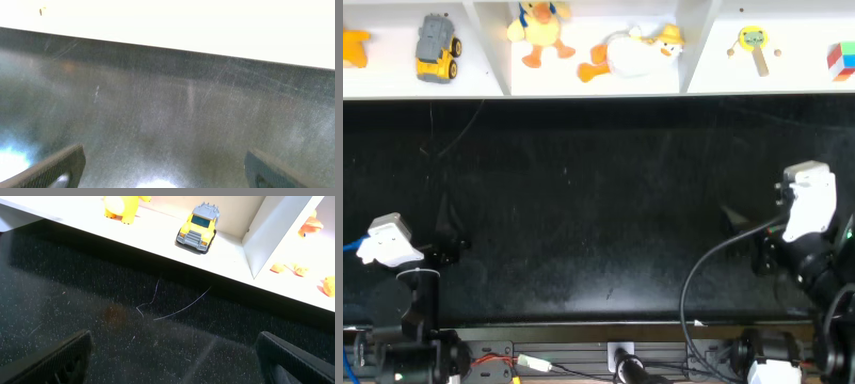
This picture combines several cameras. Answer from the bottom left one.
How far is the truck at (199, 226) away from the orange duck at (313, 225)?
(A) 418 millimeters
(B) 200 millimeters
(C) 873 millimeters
B
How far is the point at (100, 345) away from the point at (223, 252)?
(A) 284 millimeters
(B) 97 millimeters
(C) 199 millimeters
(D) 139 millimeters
A
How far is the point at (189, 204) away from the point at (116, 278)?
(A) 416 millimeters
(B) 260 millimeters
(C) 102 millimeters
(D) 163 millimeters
B
